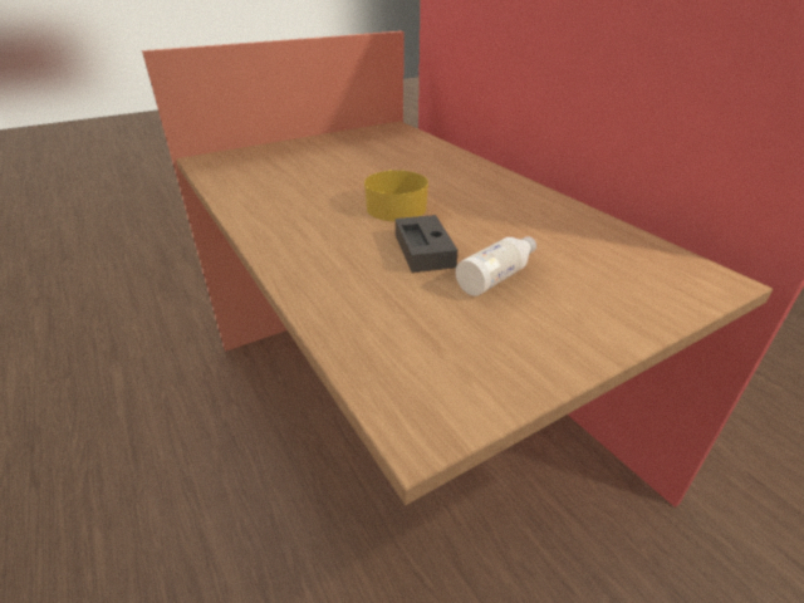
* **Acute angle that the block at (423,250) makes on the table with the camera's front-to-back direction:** 12 deg
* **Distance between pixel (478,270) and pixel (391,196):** 12.2 in
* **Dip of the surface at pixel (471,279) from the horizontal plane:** 90 deg
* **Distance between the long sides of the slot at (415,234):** 1.3 in
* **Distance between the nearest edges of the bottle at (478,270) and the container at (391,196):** 9.0 in
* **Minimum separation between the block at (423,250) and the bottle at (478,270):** 1.4 in
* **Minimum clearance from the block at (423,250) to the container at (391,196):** 2.3 in
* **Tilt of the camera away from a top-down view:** 55 deg
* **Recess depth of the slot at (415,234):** 0.5 in
